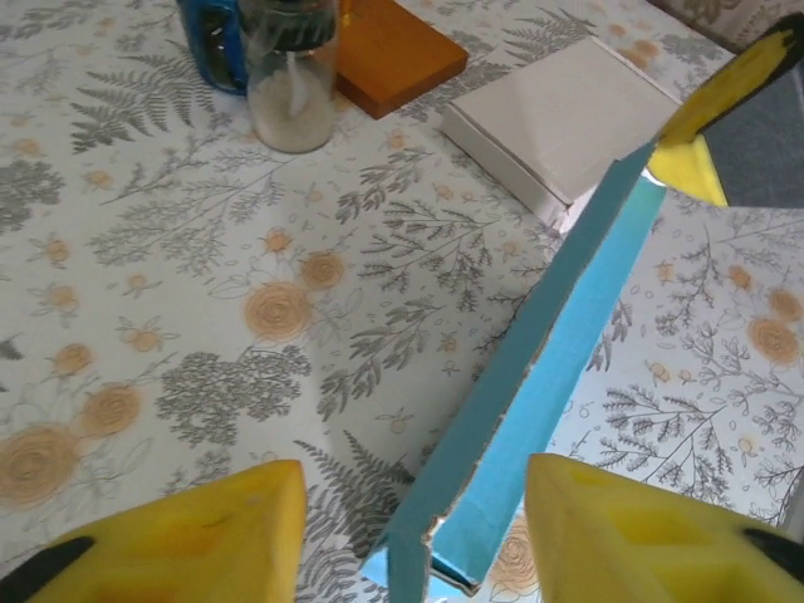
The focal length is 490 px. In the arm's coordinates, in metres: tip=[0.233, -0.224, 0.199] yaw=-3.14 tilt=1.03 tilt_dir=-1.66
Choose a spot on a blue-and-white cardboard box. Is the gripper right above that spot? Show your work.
Blue-and-white cardboard box: pixel (456, 476)
Going straight down, the gripper lands at: (359, 564)
Offset right in the image ≈ 0.019 m
Offset up in the image ≈ 0.011 m
Image right, in the arm's axes = (cos(yaw), sin(yaw)) = (cos(-3.14), sin(-3.14)) = (-1.000, -0.002)
Image up, in the arm's axes = (-sin(yaw), cos(yaw)) = (0.002, -1.000)
Move = offset right × image right + offset up × image up = 0.019 × (-1.000, -0.002) + 0.011 × (0.002, -1.000) = (-0.019, -0.011) m
New position = tip + move = (0.233, -0.224) + (-0.019, -0.011) = (0.214, -0.235) m
Length of the move = √((-0.019)² + (-0.011)²) = 0.022 m
Lined up (within 0.02 m)? 0.022 ≥ 0.02, so no
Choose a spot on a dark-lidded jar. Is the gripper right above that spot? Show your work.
Dark-lidded jar: pixel (292, 40)
Going straight down, the gripper lands at: (359, 564)
Offset right in the image ≈ -0.061 m
Offset up in the image ≈ 0.275 m
Image right, in the arm's axes = (cos(yaw), sin(yaw)) = (cos(-3.14), sin(-3.14)) = (-1.000, -0.002)
Image up, in the arm's axes = (-sin(yaw), cos(yaw)) = (0.002, -1.000)
Move = offset right × image right + offset up × image up = -0.061 × (-1.000, -0.002) + 0.275 × (0.002, -1.000) = (0.062, -0.275) m
New position = tip + move = (0.233, -0.224) + (0.062, -0.275) = (0.295, -0.499) m
Length of the move = √(0.062² + (-0.275)²) = 0.282 m
Lined up (within 0.02 m)? 0.282 ≥ 0.02, so no
